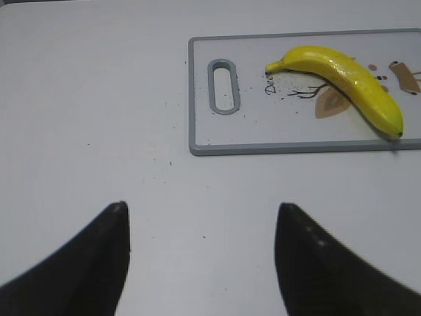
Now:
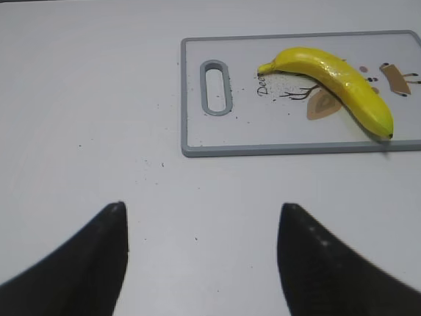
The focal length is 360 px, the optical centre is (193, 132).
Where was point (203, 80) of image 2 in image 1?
[210, 79]
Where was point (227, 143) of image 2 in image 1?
[235, 142]
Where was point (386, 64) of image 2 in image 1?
[396, 62]
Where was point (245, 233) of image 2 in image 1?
[253, 231]
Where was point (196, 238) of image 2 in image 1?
[204, 236]
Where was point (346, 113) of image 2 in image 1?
[355, 112]
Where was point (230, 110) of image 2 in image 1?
[238, 109]
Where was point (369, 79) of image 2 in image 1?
[379, 78]
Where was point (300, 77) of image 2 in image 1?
[308, 76]
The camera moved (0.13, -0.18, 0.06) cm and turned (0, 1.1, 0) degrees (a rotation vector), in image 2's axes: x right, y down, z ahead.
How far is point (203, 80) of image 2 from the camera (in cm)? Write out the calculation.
In image 1: (210, 79)
Lens distortion: small
With the camera's turn undone = (210, 79) rotated by (0, -1.1, 0) degrees = (203, 79)
Shift in y = 79 - 80 = -1 px, too small to triangulate
Estimated depth: about 49.8 cm
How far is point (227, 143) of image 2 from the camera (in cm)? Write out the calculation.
In image 1: (235, 142)
Lens distortion: small
With the camera's turn undone = (235, 142) rotated by (0, -1.1, 0) degrees = (228, 142)
Shift in x = 228 - 227 = 1 px, too small to triangulate
Estimated depth: about 42.6 cm
